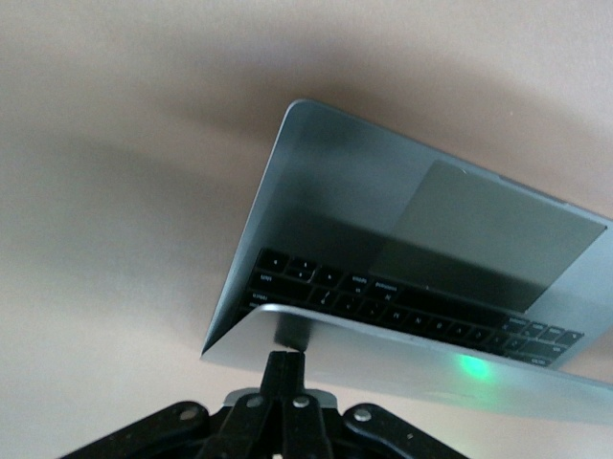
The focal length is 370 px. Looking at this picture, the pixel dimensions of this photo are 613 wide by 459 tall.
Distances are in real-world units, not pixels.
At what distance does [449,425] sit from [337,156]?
1.047 ft

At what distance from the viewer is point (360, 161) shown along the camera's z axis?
20.0cm

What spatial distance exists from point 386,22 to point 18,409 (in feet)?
1.307

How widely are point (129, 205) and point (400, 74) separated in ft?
0.532

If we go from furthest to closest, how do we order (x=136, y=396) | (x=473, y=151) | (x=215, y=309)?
(x=136, y=396), (x=215, y=309), (x=473, y=151)

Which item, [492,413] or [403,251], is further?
[492,413]

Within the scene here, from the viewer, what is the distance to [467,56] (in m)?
0.178

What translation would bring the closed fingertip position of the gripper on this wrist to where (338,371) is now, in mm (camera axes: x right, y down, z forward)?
(28, 20, 57)

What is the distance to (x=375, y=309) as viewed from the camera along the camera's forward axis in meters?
0.266

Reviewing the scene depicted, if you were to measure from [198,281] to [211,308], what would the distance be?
0.084ft

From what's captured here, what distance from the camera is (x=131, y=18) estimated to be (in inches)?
6.26

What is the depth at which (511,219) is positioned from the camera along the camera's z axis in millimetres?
230

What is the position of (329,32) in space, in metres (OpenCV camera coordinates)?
(0.009, -0.091, 0.168)

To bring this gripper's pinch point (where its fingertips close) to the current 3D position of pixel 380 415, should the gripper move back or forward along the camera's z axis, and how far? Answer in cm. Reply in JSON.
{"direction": "back", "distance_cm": 5.5}

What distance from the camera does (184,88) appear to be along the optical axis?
0.177m

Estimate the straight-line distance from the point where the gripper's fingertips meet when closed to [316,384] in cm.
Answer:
15.6

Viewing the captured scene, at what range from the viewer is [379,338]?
153 mm

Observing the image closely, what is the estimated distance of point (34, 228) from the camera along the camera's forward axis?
8.42 inches

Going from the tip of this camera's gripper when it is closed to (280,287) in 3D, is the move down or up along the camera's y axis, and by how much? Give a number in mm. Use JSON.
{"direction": "up", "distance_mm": 27}

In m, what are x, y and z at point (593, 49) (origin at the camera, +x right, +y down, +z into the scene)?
(0.139, -0.090, 0.180)

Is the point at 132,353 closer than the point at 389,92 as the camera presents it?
No

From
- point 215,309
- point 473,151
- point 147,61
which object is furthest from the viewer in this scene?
point 215,309

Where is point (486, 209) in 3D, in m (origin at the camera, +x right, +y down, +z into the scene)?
(0.107, -0.015, 0.225)

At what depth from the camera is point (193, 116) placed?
0.185m

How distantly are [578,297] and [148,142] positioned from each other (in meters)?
0.313

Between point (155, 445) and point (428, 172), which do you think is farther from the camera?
point (428, 172)

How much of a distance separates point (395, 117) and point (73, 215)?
0.188 m
